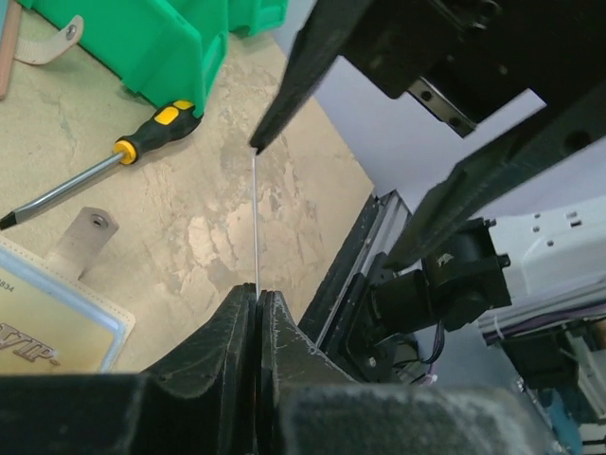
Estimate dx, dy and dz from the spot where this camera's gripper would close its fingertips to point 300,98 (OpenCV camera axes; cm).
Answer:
(1.5, -7.5, 1.0)

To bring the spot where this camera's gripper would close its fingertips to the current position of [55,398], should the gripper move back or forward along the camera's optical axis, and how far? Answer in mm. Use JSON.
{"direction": "back", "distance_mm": 116}

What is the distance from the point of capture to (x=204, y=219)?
33.6 centimetres

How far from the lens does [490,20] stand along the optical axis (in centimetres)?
16.4

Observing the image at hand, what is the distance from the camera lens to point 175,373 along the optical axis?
7.1cm

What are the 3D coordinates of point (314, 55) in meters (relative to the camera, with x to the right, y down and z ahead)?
(0.004, -0.064, 0.153)

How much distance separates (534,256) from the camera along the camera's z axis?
365mm

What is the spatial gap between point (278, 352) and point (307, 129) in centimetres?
51.6

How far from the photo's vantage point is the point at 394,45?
18.7 cm

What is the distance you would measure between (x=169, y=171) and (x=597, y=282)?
0.695m

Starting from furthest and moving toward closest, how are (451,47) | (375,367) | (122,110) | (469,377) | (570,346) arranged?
1. (570,346)
2. (469,377)
3. (375,367)
4. (122,110)
5. (451,47)

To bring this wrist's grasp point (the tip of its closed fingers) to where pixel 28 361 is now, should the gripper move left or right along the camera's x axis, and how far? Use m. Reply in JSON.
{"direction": "left", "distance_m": 0.113}

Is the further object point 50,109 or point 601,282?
point 601,282

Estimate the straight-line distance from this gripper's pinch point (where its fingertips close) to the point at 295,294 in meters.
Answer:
0.247

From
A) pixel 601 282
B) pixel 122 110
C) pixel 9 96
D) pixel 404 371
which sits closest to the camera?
pixel 9 96

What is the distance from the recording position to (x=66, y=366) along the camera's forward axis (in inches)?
7.66

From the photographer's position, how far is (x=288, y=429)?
0.031 m

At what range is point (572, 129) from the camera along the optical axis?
0.501 ft

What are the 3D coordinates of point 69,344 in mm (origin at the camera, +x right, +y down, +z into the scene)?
(-119, 60, 200)

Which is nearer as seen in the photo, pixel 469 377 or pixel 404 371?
pixel 404 371

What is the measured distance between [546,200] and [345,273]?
1.232ft

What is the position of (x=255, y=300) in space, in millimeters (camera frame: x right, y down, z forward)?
(-16, 24, 134)

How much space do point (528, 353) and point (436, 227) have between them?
0.748 metres

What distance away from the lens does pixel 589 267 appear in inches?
14.05

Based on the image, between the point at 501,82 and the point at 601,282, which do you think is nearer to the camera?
the point at 501,82

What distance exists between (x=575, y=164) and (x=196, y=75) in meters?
0.561

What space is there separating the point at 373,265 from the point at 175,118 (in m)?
0.312
